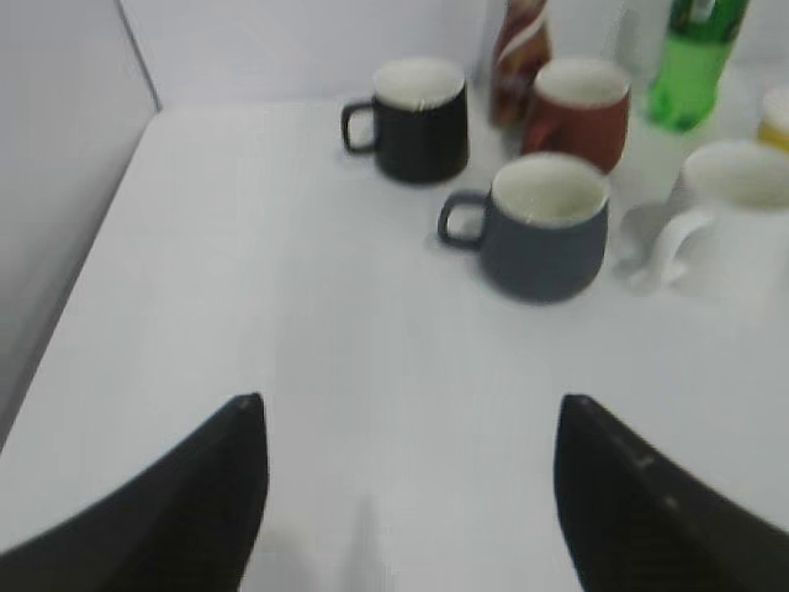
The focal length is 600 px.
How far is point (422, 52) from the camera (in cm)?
65.5
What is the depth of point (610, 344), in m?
0.417
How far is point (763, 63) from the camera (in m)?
0.677
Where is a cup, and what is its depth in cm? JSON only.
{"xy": [540, 227], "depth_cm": 39.0}
